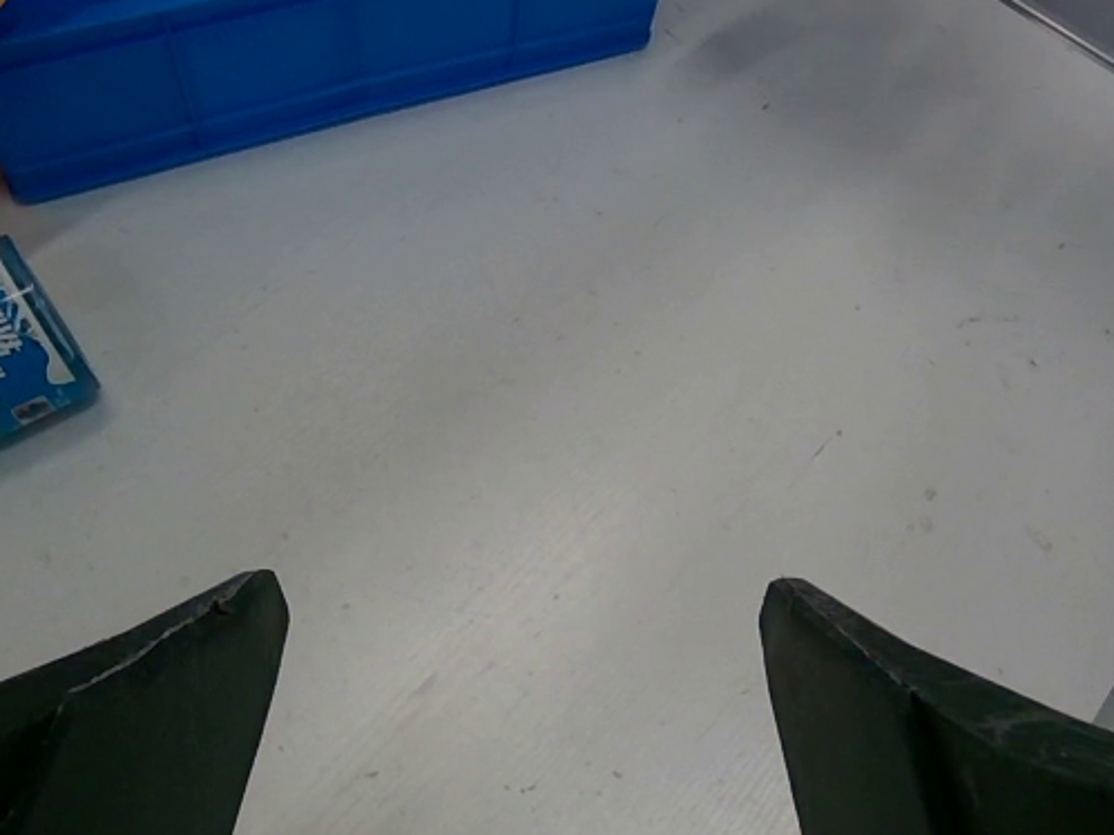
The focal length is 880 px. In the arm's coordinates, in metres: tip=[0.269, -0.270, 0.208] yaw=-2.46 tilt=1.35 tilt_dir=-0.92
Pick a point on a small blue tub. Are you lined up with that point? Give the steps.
Small blue tub: pixel (123, 65)
Spot straight below the gripper: (467, 778)
Error right in the picture ≈ -0.158 m
Error up in the picture ≈ 0.262 m
Picture right, in the arm's axes = (cos(yaw), sin(yaw)) = (cos(-2.46), sin(-2.46)) = (-0.777, -0.630)
Picture up, in the arm's axes = (-sin(yaw), cos(yaw)) = (0.630, -0.777)
Move = error right × picture right + error up × picture up = -0.158 × (-0.777, -0.630) + 0.262 × (0.630, -0.777) = (0.288, -0.104) m
Goal = tip + move = (0.269, -0.270) + (0.288, -0.104) = (0.557, -0.374) m
Distance to move = √(0.288² + (-0.104)²) = 0.306 m
Lined up (within 0.02 m)? 0.306 ≥ 0.02, so no
